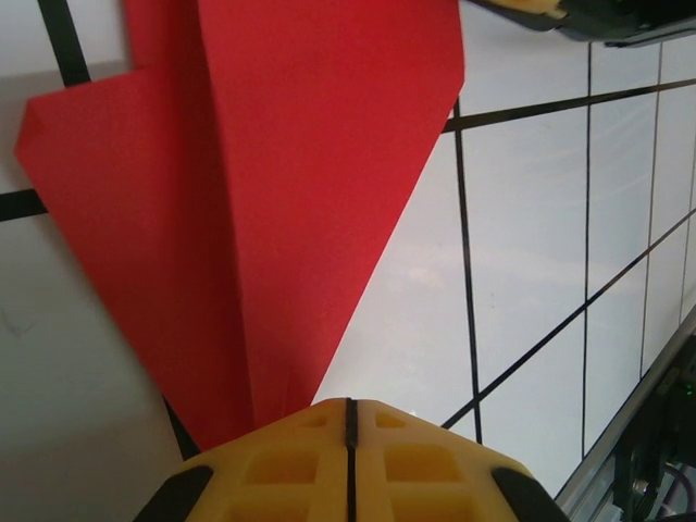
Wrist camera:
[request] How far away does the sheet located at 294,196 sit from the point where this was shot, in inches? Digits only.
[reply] 3.8
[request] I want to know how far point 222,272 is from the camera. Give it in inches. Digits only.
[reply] 3.5
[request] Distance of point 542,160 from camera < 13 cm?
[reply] No
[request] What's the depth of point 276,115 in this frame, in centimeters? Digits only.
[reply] 9.1
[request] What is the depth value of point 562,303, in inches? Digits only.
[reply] 7.9
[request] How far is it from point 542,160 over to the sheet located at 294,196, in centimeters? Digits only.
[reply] 11.9
